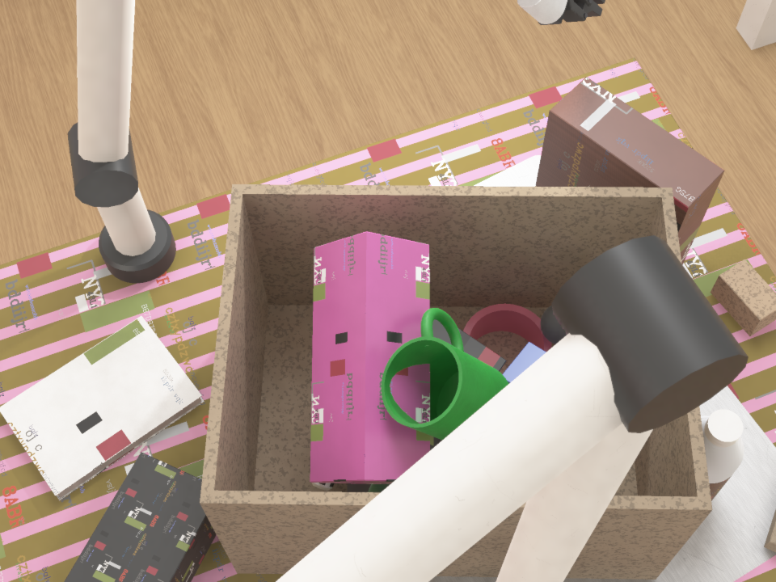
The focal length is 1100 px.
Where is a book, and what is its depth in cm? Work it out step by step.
Pixel: (100, 406)
Edge pixels: (28, 454), (172, 358)
Size in the image = √((172 − 28)² + (454 − 358)²) = 173 px
Real size ≈ 17.1 cm
Distance = focal length × real size ÷ size in the image = 1100 × 17.1 ÷ 173 = 108.7 cm
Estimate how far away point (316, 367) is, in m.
0.948
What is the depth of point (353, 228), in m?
1.053
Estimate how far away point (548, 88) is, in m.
1.334
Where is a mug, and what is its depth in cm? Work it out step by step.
Pixel: (443, 377)
Edge pixels: (391, 416), (463, 350)
Size in the image = √((463 − 391)² + (416 − 350)²) = 98 px
Real size ≈ 7.9 cm
Distance = focal length × real size ÷ size in the image = 1100 × 7.9 ÷ 98 = 88.7 cm
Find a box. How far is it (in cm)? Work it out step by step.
Pixel: (746, 297)
Edge pixels: (724, 272), (770, 323)
Size in the image = √((770 − 724)² + (323 − 272)²) = 69 px
Real size ≈ 7.1 cm
Distance = focal length × real size ÷ size in the image = 1100 × 7.1 ÷ 69 = 113.2 cm
